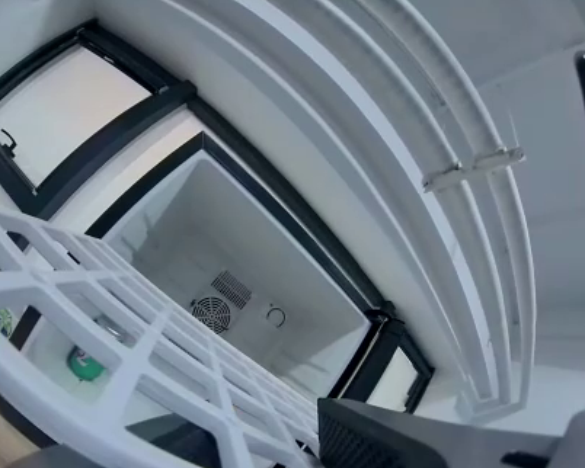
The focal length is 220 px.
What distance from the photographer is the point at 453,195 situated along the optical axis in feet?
2.760

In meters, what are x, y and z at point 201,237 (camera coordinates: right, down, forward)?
(-0.189, 0.003, 0.439)

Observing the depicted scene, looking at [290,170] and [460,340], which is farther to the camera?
[460,340]

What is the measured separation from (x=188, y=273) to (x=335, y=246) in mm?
897

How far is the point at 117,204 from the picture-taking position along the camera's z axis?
0.690 feet

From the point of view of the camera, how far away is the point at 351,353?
307 millimetres

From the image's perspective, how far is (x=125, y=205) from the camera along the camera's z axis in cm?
21.4

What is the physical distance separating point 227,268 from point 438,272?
4.062ft

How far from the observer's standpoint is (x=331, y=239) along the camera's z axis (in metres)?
1.181

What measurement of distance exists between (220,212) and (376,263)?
1.000 m

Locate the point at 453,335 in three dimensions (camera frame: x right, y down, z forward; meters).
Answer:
(1.109, 0.616, 1.209)

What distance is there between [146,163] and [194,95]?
42.8 centimetres

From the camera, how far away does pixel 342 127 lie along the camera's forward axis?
984mm

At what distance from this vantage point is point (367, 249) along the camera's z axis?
1.111 meters

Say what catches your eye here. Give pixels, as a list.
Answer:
- shelf [154,461]

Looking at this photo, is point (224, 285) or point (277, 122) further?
point (277, 122)

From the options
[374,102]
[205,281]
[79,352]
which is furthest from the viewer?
[374,102]

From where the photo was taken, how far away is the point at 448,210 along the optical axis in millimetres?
890
